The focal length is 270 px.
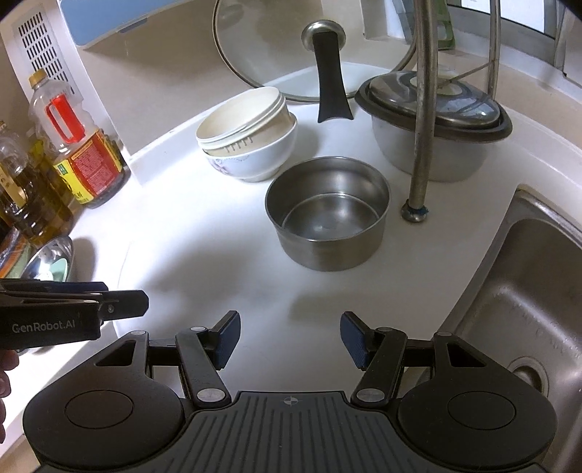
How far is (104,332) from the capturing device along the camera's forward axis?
0.854 ft

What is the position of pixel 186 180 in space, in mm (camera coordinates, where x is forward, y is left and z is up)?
(384, 152, 115)

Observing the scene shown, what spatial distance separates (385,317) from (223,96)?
1.418 ft

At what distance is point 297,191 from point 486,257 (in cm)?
21.1

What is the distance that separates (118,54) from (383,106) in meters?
0.371

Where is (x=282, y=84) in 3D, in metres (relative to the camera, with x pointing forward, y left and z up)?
(0.452, 0.008, 0.331)

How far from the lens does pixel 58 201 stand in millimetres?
376

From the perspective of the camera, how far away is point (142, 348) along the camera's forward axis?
0.075 m

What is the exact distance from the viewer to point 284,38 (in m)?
0.404

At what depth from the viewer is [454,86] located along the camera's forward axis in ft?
0.749

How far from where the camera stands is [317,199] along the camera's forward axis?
0.295m

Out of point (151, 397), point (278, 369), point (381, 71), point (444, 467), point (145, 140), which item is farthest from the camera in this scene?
point (381, 71)

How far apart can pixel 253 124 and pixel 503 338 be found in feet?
1.575

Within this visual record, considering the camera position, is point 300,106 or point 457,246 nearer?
point 457,246

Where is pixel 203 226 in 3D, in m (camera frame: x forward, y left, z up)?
(0.313, 0.098, 0.036)

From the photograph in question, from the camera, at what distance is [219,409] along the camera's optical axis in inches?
2.11

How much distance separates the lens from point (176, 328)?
0.788 feet

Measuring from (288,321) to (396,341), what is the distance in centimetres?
14.8

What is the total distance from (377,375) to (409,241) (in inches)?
8.31

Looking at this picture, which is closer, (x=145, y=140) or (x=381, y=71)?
(x=145, y=140)

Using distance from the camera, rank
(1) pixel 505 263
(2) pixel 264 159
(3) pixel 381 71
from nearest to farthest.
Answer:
1. (2) pixel 264 159
2. (1) pixel 505 263
3. (3) pixel 381 71

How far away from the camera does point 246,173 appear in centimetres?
30.4

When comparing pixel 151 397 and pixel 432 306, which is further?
pixel 432 306
